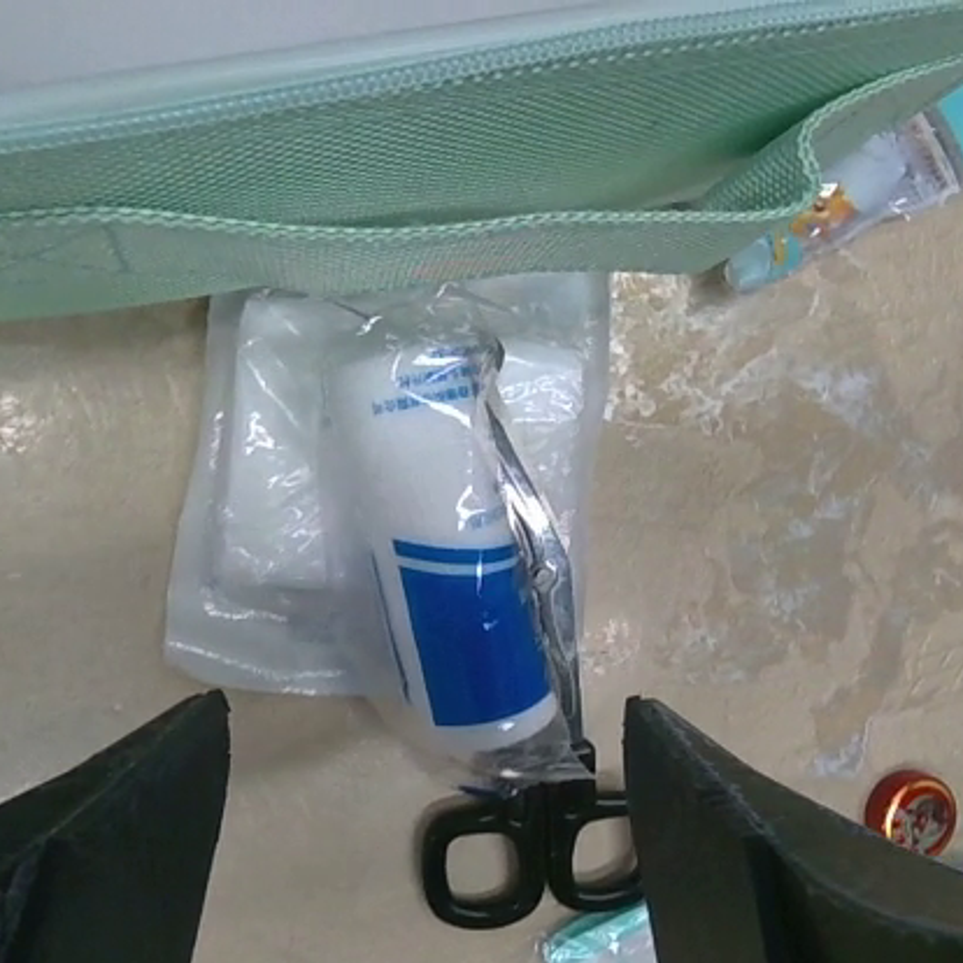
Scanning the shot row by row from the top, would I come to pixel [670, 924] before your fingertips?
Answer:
no
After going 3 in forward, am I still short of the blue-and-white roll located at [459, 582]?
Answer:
no
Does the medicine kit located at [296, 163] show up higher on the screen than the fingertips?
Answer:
yes
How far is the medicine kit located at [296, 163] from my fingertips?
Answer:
3.4 in
